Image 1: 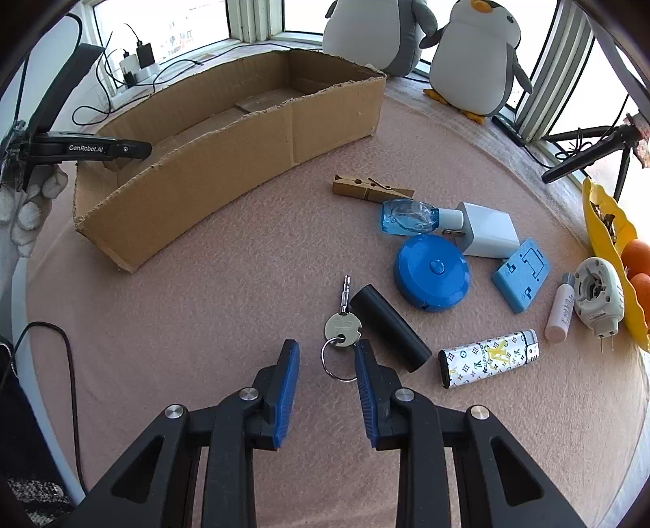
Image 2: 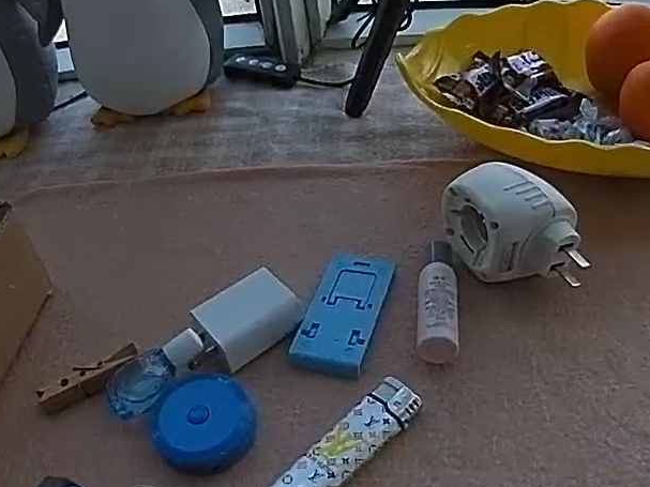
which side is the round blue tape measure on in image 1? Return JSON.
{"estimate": "right"}

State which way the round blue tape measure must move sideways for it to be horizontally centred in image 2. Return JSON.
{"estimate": "right"}

